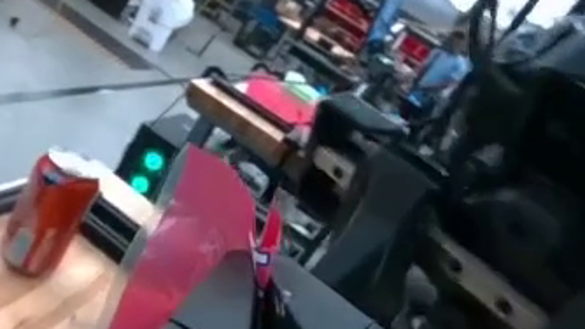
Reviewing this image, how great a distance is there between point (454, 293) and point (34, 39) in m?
4.18

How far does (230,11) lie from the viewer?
521.4 centimetres

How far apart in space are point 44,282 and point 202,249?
1.649 feet

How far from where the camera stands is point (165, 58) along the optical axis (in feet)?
17.02

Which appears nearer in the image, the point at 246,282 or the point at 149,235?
the point at 246,282

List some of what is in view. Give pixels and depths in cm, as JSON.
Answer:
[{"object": "red can", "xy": [49, 214], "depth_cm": 51.1}, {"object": "wrapper", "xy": [177, 256], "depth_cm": 10.8}]

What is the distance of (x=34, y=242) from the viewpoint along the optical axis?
517 millimetres

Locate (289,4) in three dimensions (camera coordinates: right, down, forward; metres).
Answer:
(-0.045, -1.412, 5.108)

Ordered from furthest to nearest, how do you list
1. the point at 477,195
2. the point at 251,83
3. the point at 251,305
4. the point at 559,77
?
the point at 251,83 → the point at 477,195 → the point at 559,77 → the point at 251,305

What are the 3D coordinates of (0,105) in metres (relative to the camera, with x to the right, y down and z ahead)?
(-1.493, -0.304, 2.728)

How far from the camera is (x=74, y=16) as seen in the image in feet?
15.86

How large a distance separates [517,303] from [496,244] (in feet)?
0.07

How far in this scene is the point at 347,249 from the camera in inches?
7.50

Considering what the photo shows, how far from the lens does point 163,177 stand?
2125 mm

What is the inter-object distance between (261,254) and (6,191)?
595mm

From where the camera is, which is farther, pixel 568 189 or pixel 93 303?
pixel 93 303

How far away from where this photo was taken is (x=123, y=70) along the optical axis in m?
4.41

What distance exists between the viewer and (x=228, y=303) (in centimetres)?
7.9
